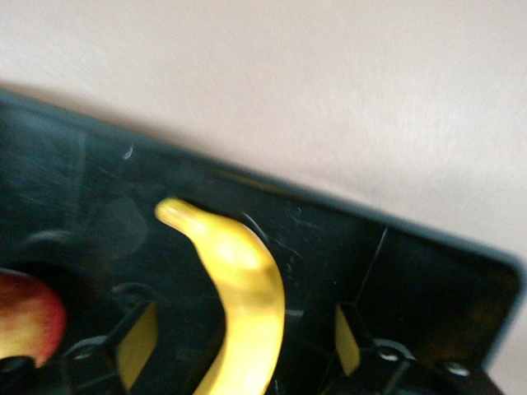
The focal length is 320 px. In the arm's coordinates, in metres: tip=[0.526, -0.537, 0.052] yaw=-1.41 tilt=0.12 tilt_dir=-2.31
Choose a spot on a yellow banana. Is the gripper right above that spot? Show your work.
Yellow banana: pixel (240, 267)
Where the gripper would land: (245, 305)
Error right in the picture ~ -0.003 m
Error up in the picture ~ 0.022 m
Picture right, in the arm's axes = (cos(yaw), sin(yaw)) = (cos(-1.41), sin(-1.41)) = (0.160, -0.987)
Picture up, in the arm's axes = (-sin(yaw), cos(yaw)) = (0.987, 0.160)
Move = error right * picture right + error up * picture up = -0.003 * (0.160, -0.987) + 0.022 * (0.987, 0.160) = (0.021, 0.006) m
New position = tip + move = (0.526, -0.537) + (0.021, 0.006) = (0.547, -0.531) m
Length of the move = sqrt(0.021**2 + 0.006**2) = 0.022 m
Lined up (within 0.02 m)? 0.022 >= 0.02, so no
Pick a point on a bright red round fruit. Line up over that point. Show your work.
Bright red round fruit: pixel (31, 309)
Where the gripper would land: (245, 305)
Error right in the picture ~ -0.117 m
Error up in the picture ~ 0.005 m
Picture right, in the arm's axes = (cos(yaw), sin(yaw)) = (cos(-1.41), sin(-1.41)) = (0.160, -0.987)
Picture up, in the arm's axes = (-sin(yaw), cos(yaw)) = (0.987, 0.160)
Move = error right * picture right + error up * picture up = -0.117 * (0.160, -0.987) + 0.005 * (0.987, 0.160) = (-0.014, 0.116) m
New position = tip + move = (0.526, -0.537) + (-0.014, 0.116) = (0.512, -0.421) m
Length of the move = sqrt((-0.014)**2 + 0.116**2) = 0.117 m
Lined up to begin with (within 0.02 m)? 0.117 >= 0.02, so no
